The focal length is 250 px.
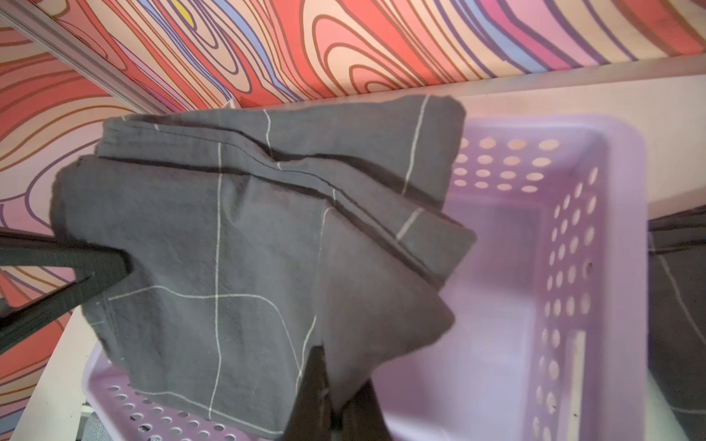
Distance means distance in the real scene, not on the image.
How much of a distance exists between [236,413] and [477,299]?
18.4cm

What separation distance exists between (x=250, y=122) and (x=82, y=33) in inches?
20.09

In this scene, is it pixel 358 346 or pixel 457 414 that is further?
pixel 457 414

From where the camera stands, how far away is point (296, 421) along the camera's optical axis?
0.061m

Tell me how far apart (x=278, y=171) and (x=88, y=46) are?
55.8 centimetres

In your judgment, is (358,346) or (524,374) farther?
(524,374)

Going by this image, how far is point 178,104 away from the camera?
0.499 metres

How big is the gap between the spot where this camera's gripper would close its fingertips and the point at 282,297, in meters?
0.048

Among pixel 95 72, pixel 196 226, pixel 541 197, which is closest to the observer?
pixel 196 226

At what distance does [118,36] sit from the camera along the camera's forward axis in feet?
1.245

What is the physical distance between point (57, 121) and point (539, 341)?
2.308 feet

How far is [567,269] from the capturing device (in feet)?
0.431

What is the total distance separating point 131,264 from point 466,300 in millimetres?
240

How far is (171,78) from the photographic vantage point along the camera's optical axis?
1.408ft

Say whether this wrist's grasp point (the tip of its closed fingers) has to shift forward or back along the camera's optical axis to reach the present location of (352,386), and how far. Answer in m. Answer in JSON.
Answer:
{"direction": "back", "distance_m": 0.023}

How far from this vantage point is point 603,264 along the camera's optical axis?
0.330 feet

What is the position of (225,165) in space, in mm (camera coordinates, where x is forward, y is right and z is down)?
(139, -66, -29)

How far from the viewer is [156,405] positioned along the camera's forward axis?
21.3 centimetres

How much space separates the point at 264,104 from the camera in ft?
1.352

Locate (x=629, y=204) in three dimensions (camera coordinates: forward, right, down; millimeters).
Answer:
(102, 119, -6)

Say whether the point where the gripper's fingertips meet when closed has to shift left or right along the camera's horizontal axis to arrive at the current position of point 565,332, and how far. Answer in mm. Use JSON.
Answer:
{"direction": "right", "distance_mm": 109}

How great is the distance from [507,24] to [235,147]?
0.253 m

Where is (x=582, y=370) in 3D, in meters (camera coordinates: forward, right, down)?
(0.102, 0.099, 0.058)

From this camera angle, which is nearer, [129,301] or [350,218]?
[350,218]

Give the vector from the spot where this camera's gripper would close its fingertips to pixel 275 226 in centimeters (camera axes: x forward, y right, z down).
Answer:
(2.7, -3.4, -4.8)

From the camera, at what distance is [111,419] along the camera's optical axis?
0.633ft

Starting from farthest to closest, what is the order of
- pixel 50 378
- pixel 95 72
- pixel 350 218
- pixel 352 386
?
pixel 95 72 > pixel 50 378 > pixel 350 218 > pixel 352 386
